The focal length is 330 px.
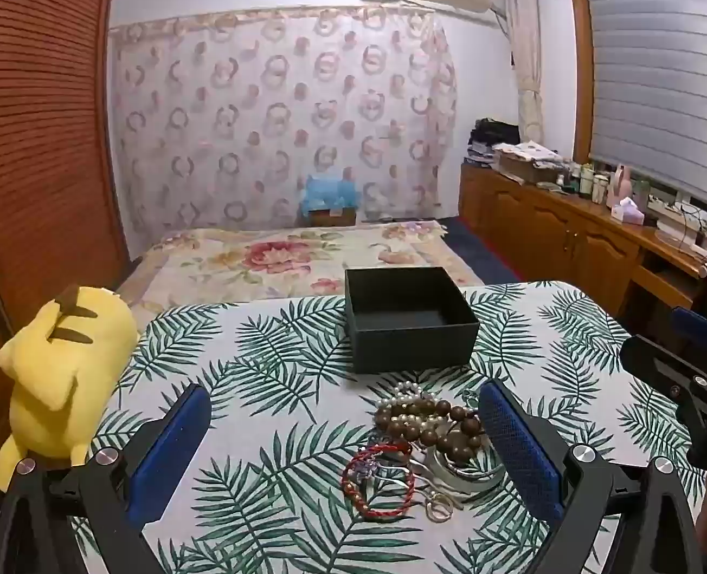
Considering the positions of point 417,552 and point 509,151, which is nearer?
point 417,552

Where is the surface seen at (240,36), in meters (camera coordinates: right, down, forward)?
(-0.694, -1.585, 1.569)

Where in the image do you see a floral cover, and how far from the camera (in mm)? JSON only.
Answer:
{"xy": [291, 258], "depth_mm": 1269}

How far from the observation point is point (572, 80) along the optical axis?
4.810 feet

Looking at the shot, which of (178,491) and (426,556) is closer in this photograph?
(426,556)

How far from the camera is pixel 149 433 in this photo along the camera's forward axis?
0.073 meters

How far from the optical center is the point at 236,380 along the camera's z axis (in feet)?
1.049

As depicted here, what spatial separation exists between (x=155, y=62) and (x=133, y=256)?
4.542 ft

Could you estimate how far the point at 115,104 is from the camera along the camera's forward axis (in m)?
1.531

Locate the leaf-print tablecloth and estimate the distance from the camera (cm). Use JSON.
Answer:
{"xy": [264, 372], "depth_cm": 33.4}

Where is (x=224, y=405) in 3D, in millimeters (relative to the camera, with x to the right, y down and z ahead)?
(-124, 114, 289)

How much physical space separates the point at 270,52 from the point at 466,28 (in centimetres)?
139.8

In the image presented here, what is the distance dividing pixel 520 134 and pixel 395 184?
3.234ft

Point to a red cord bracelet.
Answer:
(378, 486)

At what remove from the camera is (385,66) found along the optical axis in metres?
1.847

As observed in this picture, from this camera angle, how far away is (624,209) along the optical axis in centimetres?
109.3

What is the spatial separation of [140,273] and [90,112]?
0.660 m

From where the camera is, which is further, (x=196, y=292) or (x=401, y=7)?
(x=401, y=7)

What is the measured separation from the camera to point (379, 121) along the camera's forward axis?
2026mm

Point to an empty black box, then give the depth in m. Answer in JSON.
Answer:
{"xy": [408, 318], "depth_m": 0.422}

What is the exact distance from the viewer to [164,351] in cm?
35.3

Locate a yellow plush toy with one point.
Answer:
(58, 377)
